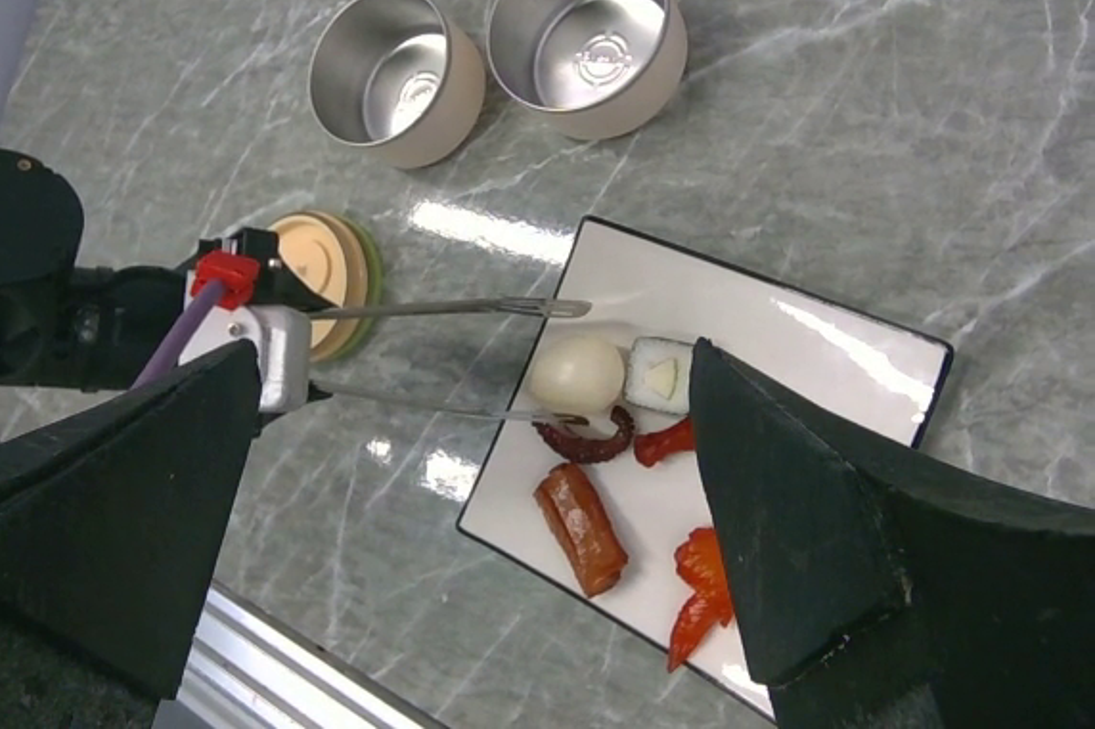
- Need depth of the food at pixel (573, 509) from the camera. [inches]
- 17in
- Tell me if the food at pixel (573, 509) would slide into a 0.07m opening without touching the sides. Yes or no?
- yes
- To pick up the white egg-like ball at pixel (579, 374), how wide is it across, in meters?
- 0.06m
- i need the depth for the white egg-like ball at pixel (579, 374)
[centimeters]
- 43cm
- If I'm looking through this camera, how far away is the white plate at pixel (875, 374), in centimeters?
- 39cm
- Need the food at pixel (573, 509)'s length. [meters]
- 0.07m
